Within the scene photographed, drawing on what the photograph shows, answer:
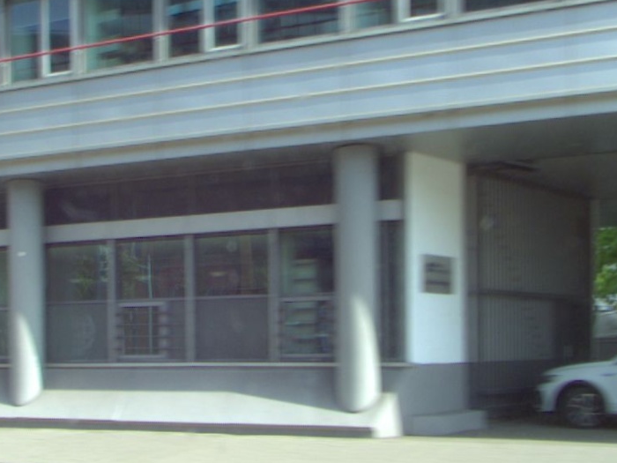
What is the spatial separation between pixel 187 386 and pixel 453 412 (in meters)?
4.41

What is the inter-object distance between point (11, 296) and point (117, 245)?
317 cm

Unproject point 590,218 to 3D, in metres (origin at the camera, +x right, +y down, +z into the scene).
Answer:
(5.60, -0.18, 18.93)

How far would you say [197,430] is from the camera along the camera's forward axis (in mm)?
13675

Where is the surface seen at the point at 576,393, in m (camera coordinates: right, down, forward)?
(4.23, 2.53, 14.56)

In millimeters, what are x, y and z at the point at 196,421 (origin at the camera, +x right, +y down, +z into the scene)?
(-1775, 2922, 13626)

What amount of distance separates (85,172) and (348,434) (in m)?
6.23

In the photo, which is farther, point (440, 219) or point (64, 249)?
point (64, 249)

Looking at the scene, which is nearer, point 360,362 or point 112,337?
point 360,362

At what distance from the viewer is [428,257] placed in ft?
47.8

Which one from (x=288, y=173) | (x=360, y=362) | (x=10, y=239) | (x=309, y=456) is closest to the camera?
(x=309, y=456)

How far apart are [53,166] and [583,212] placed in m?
10.8

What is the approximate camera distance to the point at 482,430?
14.5 meters

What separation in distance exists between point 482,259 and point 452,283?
933mm

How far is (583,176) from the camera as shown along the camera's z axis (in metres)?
17.0

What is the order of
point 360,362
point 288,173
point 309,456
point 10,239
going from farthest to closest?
1. point 10,239
2. point 288,173
3. point 360,362
4. point 309,456

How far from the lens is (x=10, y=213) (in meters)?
15.5

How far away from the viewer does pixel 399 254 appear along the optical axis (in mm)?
14157

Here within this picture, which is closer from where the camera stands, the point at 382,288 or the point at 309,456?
the point at 309,456

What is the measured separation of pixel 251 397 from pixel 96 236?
13.4ft

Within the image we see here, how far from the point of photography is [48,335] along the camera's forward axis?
51.2 feet

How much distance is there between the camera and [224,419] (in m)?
13.6

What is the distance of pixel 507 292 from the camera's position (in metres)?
16.1
